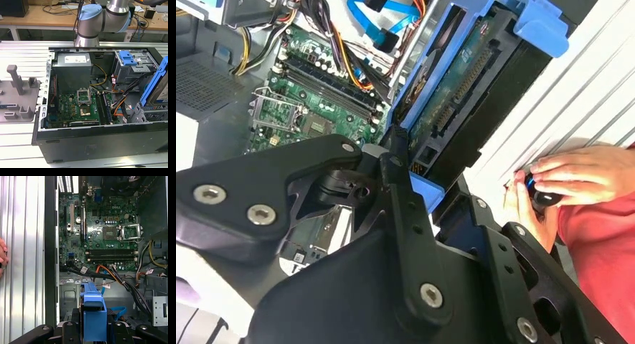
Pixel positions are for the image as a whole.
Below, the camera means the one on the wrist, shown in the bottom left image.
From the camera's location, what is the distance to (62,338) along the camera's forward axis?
0.091 meters

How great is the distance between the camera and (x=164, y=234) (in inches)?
14.11

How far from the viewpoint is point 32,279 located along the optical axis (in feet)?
1.452

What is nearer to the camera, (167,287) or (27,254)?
(167,287)

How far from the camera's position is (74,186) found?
41.1 cm

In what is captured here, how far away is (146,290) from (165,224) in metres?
0.181

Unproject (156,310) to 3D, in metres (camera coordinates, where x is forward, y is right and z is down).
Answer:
(0.285, 0.150, 0.104)

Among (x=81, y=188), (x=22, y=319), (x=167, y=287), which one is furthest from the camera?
(x=22, y=319)

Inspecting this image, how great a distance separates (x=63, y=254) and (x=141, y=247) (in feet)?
0.831

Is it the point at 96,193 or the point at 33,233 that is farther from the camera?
the point at 33,233

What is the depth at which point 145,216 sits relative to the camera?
40.4 cm

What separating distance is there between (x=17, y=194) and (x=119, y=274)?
42.7 centimetres

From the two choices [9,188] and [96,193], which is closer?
[96,193]

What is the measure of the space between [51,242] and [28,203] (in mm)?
267

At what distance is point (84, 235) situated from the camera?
1.393 feet

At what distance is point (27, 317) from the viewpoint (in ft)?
1.429

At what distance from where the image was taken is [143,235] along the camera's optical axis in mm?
413

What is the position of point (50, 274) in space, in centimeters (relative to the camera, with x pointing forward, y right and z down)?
(27.1, -6.5, 2.8)

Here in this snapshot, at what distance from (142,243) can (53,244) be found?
309 mm

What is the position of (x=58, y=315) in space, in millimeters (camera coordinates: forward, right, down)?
(277, -52, 112)

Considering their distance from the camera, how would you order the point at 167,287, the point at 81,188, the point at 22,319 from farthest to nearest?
the point at 22,319
the point at 81,188
the point at 167,287

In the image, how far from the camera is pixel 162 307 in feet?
0.938

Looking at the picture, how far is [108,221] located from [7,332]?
0.475m
